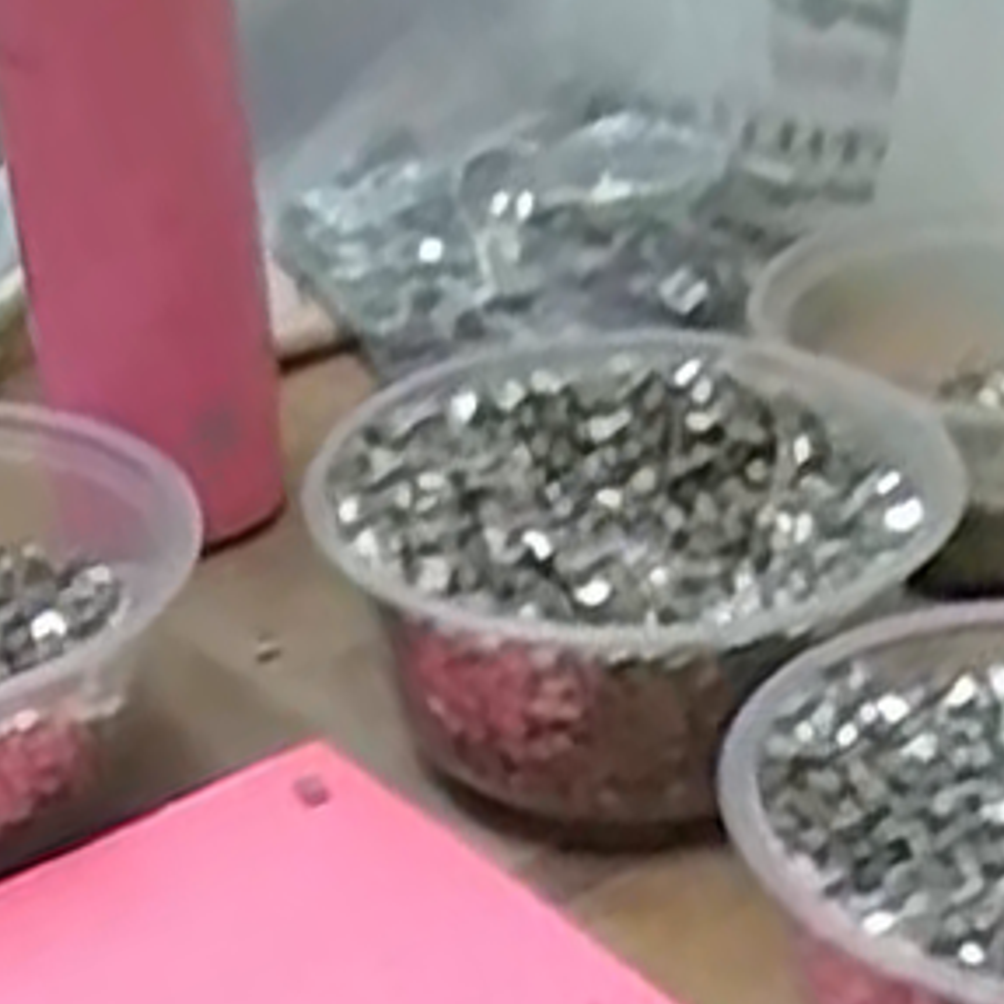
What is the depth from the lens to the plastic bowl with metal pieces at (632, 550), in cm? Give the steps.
Opposite edges: (303, 513), (965, 513)
Physical size parallel to the image plane ≈ 14.9 cm
Apparent size = 965 - 303 = 662 px
Focal length ≈ 2400 px
Distance = focal length × physical size / apparent size = 2400 × 14.9 / 662 = 54.0 cm
